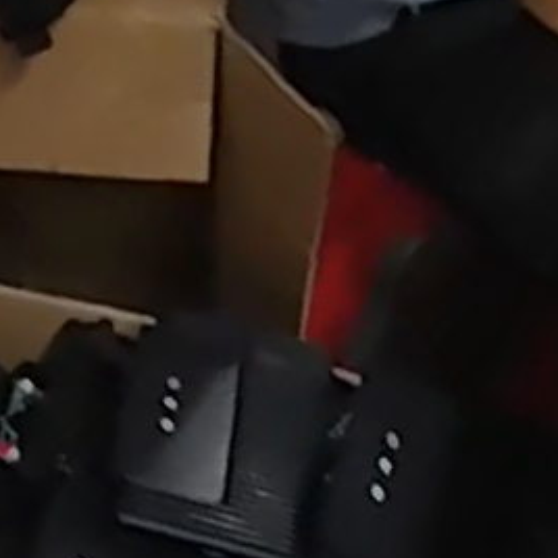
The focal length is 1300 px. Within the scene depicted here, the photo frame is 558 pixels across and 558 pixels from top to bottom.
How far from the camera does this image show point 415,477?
31.77 inches

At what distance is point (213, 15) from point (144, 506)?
376 mm

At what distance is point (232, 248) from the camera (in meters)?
1.062

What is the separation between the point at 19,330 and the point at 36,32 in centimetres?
23.7

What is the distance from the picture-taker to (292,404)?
87.7cm

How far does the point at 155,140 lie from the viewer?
99.9 cm

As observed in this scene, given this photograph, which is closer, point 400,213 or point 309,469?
point 309,469

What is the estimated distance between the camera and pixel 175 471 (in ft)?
2.664

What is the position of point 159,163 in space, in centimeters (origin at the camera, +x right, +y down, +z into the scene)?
(-9.3, -8.9, 100.9)

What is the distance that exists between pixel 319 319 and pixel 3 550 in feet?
1.393

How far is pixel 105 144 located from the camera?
100.2 cm

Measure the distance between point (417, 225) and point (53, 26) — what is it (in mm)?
338

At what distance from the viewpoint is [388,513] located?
0.795 metres

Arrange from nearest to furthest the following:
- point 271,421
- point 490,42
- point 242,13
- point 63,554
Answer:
point 63,554 → point 271,421 → point 490,42 → point 242,13

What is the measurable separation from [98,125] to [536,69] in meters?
0.319

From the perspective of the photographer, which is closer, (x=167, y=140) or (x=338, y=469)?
(x=338, y=469)

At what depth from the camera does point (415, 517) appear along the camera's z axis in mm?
796

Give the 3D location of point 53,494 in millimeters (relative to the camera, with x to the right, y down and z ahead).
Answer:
(-143, 137, 810)

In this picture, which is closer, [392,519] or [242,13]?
[392,519]

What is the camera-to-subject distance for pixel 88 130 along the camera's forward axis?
3.269 ft

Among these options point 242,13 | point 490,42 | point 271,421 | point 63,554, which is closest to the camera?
point 63,554

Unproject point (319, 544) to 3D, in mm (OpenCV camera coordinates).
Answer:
(25, 161, 791)

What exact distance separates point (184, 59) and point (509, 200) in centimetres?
26.3
